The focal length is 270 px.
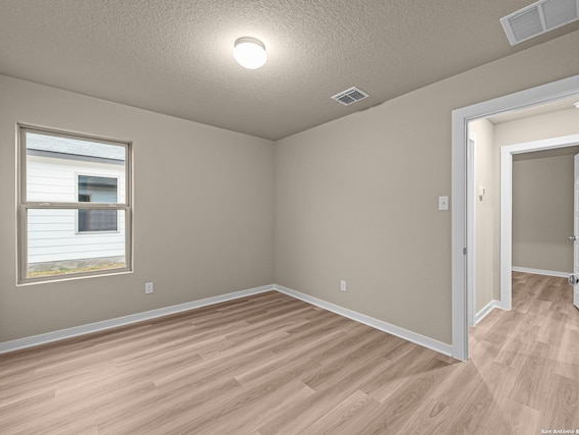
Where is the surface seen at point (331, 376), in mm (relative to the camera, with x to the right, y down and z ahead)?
(343, 1284, 2180)

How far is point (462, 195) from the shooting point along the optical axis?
2.36 metres

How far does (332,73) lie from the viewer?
2.46 metres

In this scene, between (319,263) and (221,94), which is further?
(319,263)

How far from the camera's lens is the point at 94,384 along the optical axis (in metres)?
2.17

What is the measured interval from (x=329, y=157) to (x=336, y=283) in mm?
1735

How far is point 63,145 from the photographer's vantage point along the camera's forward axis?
309 centimetres

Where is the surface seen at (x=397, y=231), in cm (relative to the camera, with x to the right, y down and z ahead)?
(118, 15, 290)

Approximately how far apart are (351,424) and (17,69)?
392cm

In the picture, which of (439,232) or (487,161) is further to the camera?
(487,161)

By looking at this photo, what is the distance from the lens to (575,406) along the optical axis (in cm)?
171

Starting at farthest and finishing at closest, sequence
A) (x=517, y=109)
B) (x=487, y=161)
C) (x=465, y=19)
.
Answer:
(x=487, y=161) > (x=517, y=109) > (x=465, y=19)

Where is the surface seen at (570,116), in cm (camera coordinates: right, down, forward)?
(341, -122, 311)

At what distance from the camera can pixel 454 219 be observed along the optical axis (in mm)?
2407

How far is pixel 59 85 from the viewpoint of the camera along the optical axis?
2827 millimetres

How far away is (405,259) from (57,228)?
3.73 m

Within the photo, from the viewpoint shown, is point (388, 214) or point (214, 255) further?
point (214, 255)

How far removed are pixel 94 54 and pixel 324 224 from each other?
9.71 ft

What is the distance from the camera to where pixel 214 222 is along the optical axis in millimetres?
4068

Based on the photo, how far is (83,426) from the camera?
1741mm

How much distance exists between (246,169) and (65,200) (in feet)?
7.44

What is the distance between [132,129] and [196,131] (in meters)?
0.79

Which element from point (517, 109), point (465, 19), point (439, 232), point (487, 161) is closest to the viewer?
point (465, 19)
